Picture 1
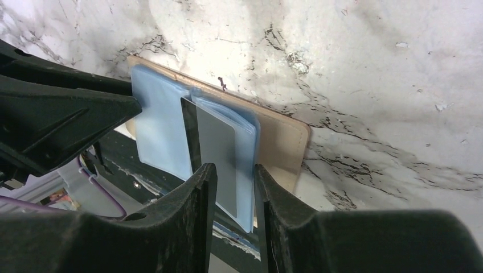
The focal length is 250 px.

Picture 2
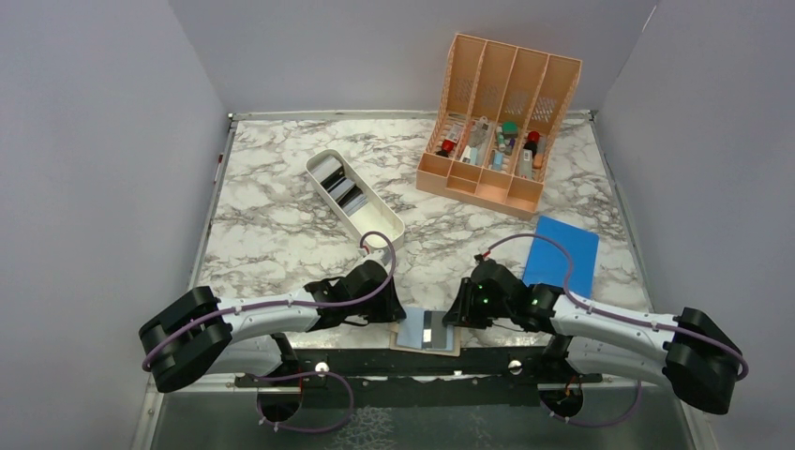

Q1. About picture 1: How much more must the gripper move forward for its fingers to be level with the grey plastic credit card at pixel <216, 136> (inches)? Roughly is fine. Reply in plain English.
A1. 1 inch.

